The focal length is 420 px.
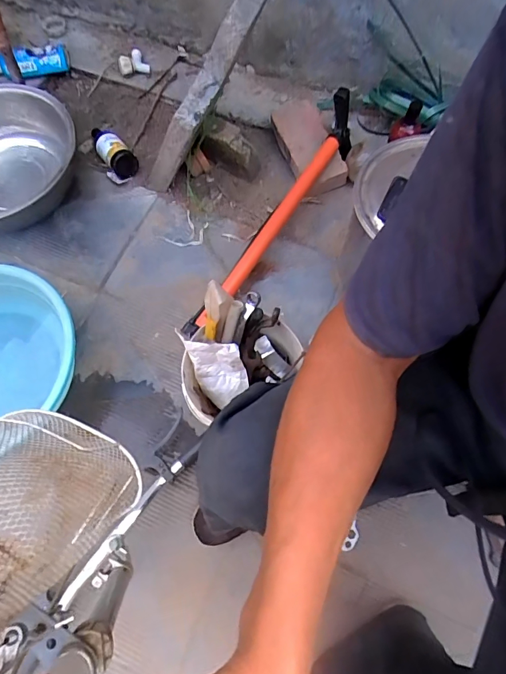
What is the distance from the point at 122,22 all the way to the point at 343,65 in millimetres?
603

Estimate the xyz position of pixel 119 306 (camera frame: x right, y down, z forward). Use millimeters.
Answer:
(-305, -69, 954)

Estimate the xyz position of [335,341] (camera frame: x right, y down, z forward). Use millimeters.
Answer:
(63, 3, 318)

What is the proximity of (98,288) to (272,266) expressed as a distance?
0.40 metres

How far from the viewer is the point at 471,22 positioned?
831 mm

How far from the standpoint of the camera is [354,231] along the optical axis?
2.677ft

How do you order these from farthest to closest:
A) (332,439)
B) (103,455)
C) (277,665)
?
(103,455) → (332,439) → (277,665)

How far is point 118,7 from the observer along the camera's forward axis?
101.8 centimetres

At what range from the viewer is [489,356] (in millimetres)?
291

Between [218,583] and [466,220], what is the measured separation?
76.4 cm

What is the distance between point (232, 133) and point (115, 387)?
24.38 inches

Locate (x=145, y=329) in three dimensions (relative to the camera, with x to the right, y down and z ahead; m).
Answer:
(-0.240, -0.017, 0.929)

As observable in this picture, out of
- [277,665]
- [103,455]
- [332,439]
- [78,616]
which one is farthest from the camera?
[78,616]

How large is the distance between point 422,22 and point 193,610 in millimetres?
1202

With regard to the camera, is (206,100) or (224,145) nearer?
(206,100)

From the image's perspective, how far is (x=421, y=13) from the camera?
0.82 metres

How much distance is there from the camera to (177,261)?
0.99m

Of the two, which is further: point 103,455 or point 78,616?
point 78,616

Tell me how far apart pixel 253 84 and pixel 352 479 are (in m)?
1.12

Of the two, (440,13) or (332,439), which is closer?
(332,439)

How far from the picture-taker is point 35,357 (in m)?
0.90

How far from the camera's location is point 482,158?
0.685 ft

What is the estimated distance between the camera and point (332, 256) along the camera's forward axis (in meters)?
0.94
